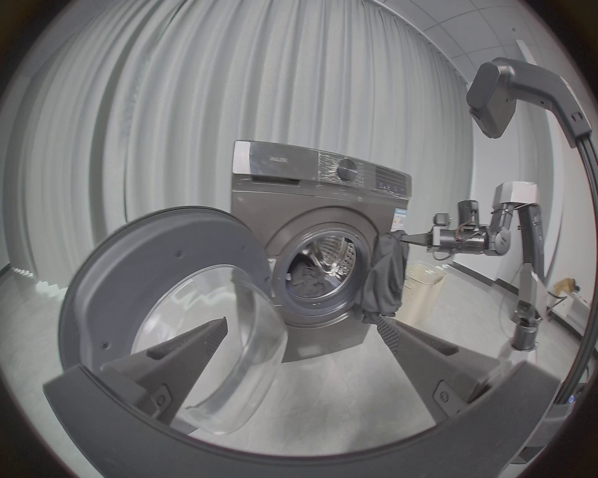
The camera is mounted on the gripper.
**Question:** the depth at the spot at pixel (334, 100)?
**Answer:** 32.3 in

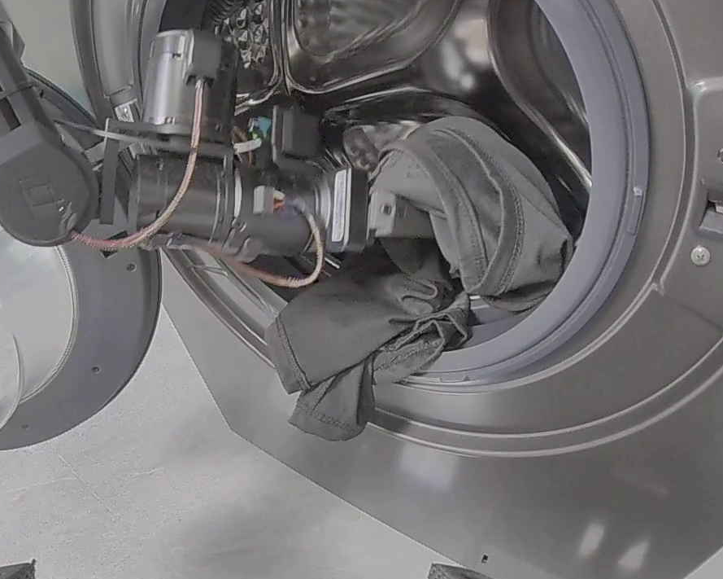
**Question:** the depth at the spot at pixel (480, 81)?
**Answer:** 17.4 in

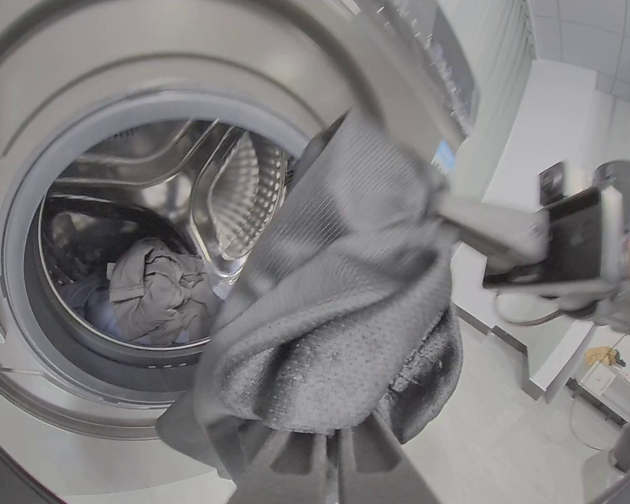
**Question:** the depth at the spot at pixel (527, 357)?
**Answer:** 61.5 in

